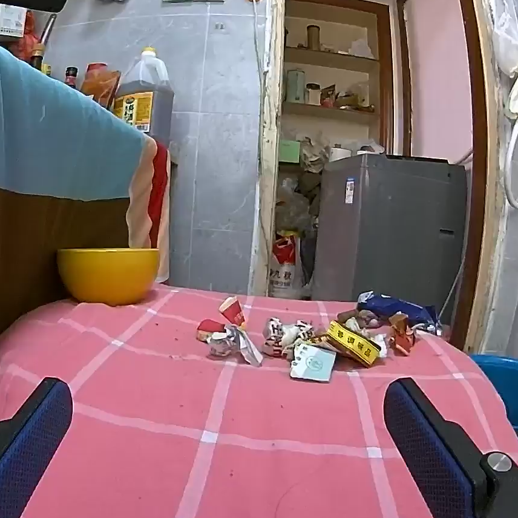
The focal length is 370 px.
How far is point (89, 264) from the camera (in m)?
0.40
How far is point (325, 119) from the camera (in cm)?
208.4
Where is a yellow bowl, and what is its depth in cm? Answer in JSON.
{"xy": [112, 278], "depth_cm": 41.3}
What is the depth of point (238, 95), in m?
0.85
